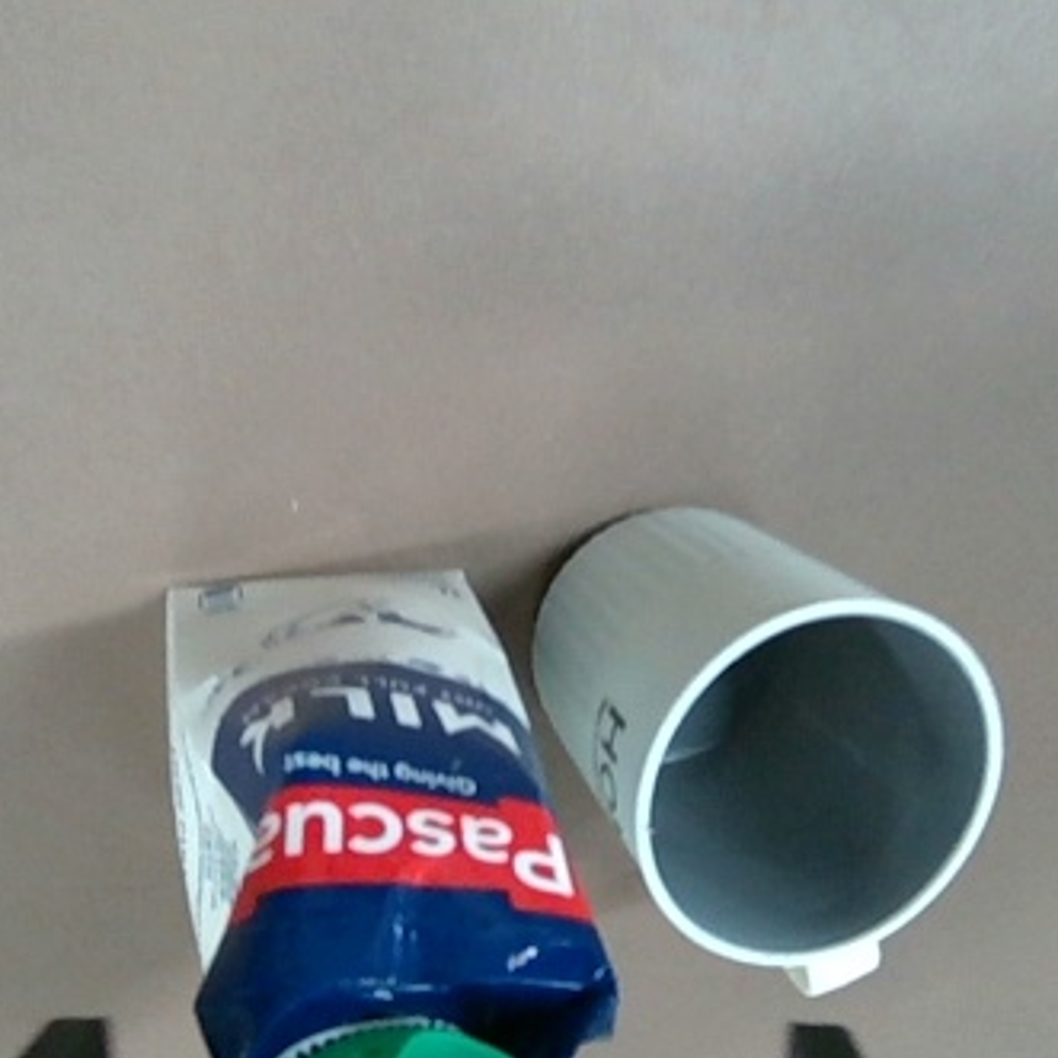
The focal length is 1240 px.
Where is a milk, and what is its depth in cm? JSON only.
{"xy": [369, 941], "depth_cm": 14.3}
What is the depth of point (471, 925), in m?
0.147
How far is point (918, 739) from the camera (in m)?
0.287
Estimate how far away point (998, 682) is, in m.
0.373
